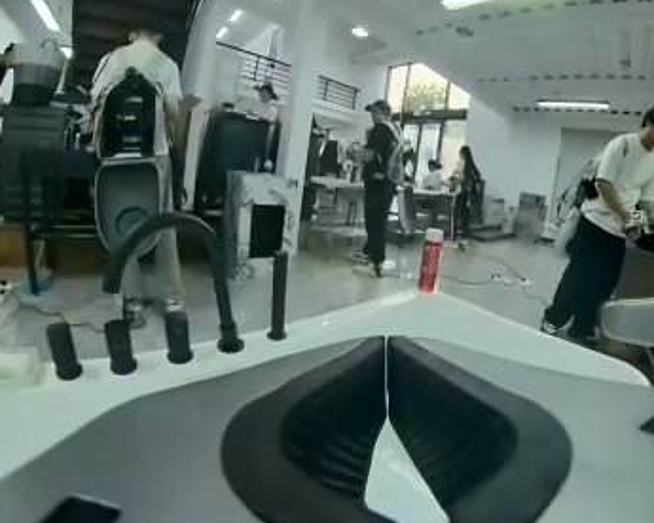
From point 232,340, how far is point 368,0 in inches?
192.03

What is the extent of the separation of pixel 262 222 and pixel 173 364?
2419 millimetres

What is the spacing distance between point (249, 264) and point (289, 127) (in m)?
1.76

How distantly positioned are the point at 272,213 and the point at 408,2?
3765 mm

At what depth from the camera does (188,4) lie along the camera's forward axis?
2.87 metres

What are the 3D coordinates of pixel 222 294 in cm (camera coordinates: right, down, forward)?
(-27.9, 9.3, 79.0)

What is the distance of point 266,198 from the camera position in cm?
299.2

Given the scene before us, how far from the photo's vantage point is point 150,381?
72.8cm

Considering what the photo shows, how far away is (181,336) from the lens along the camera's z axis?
0.75 metres

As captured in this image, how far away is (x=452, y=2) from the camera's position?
231.5 cm

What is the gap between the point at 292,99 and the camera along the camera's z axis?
129.99 inches

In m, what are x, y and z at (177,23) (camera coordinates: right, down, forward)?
(-2.318, -3.150, 3.073)

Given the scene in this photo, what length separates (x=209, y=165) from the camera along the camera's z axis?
3.46 meters

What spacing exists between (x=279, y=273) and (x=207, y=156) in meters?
3.22

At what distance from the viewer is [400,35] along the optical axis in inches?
150.64

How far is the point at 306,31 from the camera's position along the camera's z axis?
3.00 metres

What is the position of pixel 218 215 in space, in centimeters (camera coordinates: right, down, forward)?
(-137.7, -54.7, 361.2)
